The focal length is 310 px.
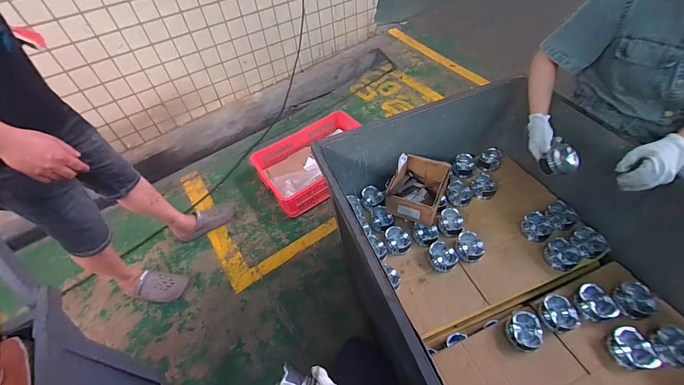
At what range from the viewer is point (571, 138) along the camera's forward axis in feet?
2.624

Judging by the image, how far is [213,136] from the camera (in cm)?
202.0

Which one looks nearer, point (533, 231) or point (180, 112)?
point (533, 231)

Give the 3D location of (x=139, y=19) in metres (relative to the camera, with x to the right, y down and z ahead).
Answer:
(-1.023, -0.875, 1.545)

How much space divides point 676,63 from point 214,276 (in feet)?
5.168

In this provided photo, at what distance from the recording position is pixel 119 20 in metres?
1.504

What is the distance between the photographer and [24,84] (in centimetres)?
75.5

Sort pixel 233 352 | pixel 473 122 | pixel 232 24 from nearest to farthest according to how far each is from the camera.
pixel 473 122 < pixel 233 352 < pixel 232 24

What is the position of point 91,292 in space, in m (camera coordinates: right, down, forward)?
(-1.102, 0.442, 1.347)

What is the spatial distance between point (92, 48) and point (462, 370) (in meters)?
2.057

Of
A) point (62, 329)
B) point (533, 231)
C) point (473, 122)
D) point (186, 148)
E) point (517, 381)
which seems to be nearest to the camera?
point (62, 329)

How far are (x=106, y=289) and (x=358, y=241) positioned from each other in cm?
132.6

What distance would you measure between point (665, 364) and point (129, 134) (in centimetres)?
237.3

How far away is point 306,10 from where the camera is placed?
6.335 feet

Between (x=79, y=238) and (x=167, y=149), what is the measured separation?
1.132 m

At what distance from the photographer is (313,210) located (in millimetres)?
1542

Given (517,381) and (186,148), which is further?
(186,148)

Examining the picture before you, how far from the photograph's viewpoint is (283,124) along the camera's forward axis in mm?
2003

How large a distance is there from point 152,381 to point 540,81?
1.353m

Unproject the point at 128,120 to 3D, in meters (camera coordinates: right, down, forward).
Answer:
(-1.242, -0.417, 1.781)

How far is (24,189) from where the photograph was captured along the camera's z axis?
0.769 metres

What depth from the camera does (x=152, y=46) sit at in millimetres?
1642

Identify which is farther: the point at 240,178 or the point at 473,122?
the point at 240,178
